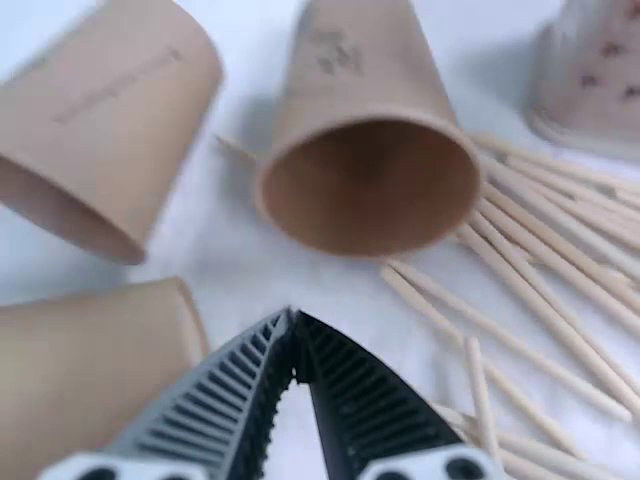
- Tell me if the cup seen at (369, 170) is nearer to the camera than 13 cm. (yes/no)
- No
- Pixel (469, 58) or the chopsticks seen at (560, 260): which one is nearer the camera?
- The chopsticks seen at (560, 260)
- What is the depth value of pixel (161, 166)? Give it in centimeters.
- About 13.9 cm
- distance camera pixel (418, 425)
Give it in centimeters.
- About 8.8 cm
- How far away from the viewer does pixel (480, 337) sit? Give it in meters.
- About 0.160 m
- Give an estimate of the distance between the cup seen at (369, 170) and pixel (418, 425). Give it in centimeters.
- About 10.7 cm
